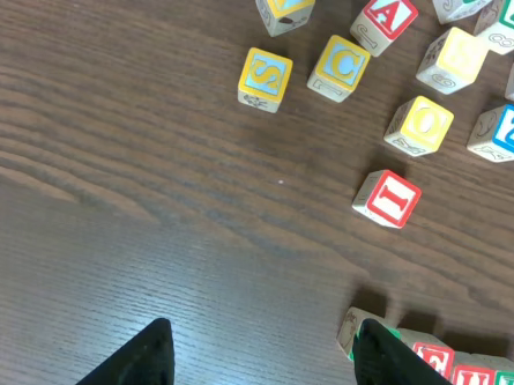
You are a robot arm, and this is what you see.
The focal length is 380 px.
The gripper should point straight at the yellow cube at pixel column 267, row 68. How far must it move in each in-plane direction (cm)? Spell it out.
Right: zero centimetres / up: five centimetres
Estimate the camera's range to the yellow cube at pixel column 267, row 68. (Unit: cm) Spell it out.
Twenty-five centimetres
